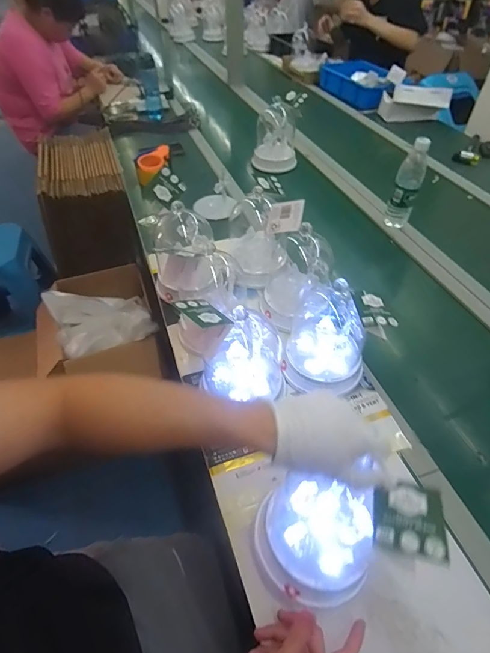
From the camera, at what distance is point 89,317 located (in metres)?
1.16

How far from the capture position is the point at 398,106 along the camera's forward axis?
1.52 metres

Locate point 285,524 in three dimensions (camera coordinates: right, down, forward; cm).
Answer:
(5.1, 25.2, 46.1)

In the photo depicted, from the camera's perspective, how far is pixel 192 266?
62.2 cm

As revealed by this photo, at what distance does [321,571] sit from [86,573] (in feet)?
0.89

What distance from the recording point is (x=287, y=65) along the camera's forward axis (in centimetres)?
198.1

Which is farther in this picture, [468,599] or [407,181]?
[407,181]

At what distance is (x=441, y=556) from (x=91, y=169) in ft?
4.57

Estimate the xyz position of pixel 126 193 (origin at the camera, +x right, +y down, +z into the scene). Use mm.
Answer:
(-375, -423, 1164)

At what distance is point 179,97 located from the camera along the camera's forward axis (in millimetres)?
1676

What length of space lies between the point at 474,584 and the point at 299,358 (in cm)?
41.5

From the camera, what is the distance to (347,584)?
16.72 inches

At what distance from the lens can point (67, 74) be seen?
183.7 centimetres

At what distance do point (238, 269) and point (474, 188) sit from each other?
0.92 meters

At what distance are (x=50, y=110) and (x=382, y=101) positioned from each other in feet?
4.85

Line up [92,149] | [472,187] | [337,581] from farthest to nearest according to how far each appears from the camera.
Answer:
[92,149], [472,187], [337,581]

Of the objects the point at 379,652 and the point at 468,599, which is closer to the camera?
the point at 379,652

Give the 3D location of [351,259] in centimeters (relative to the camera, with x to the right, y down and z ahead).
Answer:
(32.4, -20.5, 110.3)

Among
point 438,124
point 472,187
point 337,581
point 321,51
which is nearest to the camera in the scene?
point 337,581

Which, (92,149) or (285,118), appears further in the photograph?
(92,149)

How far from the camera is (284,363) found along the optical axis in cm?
67.5

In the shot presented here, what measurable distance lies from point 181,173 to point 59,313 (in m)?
0.64

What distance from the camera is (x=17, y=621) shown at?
36.8 cm
